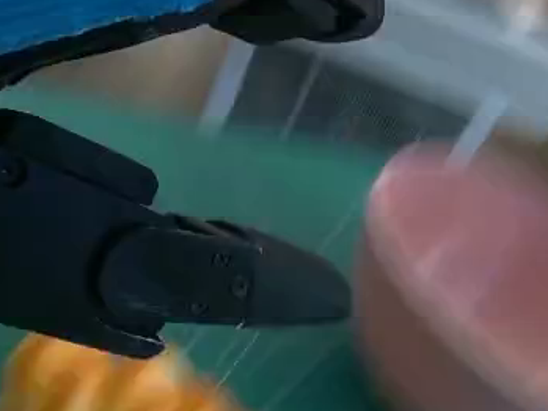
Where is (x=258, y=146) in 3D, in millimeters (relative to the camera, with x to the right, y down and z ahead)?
(-13, -50, 514)

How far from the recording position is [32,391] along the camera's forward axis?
0.693 ft

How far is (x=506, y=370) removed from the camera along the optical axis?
234mm

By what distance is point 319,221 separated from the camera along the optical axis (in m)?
0.461

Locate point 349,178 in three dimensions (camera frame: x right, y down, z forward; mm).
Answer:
(65, -24, 538)

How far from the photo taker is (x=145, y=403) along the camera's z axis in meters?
0.211

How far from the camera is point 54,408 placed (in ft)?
0.681

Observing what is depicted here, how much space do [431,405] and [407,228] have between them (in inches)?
4.59

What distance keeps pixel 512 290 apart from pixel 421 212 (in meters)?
0.082

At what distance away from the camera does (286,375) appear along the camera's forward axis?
326 millimetres

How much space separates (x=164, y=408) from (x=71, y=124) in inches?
10.63

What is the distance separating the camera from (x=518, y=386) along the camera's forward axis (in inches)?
9.11

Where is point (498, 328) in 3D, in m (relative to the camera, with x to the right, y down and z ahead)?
(0.137, 0.075, 0.383)

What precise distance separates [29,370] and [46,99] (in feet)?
0.887

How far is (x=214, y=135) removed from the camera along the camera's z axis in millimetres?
497

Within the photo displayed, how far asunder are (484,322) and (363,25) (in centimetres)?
30.2

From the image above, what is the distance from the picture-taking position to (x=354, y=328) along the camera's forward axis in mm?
376

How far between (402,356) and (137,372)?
0.116 metres
